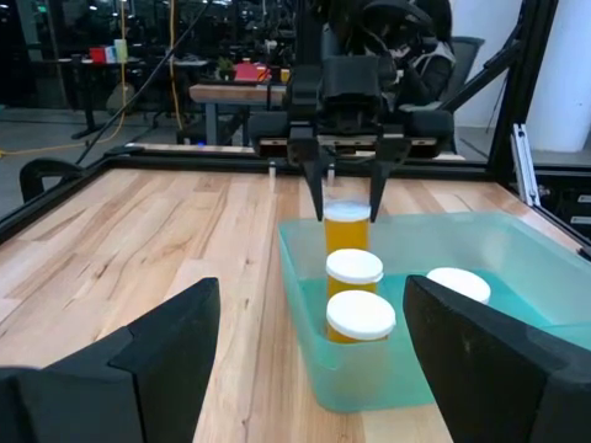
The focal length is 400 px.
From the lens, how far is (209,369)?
9.5 cm

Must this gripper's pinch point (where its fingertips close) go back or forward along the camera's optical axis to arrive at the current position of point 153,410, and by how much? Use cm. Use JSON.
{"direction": "back", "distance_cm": 4.5}

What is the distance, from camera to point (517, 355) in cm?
6.3

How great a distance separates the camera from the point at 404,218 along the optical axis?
0.421 metres

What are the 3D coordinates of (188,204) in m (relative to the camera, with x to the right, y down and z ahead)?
(-0.165, -0.026, 0.611)

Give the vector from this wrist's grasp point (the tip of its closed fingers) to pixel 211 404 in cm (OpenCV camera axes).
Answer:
(-6.7, 11.1, 17.2)

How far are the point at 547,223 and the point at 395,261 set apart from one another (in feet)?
1.018

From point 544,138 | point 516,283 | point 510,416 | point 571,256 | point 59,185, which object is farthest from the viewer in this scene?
point 544,138

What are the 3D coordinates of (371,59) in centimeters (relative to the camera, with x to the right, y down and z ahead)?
(6.1, -13.2, 32.7)

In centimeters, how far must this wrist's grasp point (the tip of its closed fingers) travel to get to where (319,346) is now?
15.9

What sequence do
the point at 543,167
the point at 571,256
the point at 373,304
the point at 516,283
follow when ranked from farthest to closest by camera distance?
the point at 543,167 → the point at 516,283 → the point at 571,256 → the point at 373,304

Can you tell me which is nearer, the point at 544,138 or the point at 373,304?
the point at 373,304

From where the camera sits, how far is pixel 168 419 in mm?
71

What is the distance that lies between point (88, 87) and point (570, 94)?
14.446 feet

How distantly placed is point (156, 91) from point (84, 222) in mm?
3716

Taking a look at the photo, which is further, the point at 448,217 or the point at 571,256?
the point at 448,217

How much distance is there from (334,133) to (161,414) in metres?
0.324

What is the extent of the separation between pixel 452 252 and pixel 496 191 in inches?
13.48

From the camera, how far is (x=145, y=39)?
12.579ft

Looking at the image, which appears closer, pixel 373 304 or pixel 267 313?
pixel 373 304

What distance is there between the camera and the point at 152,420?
64mm

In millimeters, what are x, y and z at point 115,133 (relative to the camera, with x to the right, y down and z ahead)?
(-1717, -836, 3715)

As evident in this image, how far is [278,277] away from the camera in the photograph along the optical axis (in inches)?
17.13

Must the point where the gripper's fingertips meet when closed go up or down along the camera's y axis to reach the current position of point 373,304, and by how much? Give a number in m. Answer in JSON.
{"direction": "down", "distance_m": 0.038}

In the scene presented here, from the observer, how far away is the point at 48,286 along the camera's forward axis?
40.2 cm

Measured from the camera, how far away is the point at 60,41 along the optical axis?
3.787m
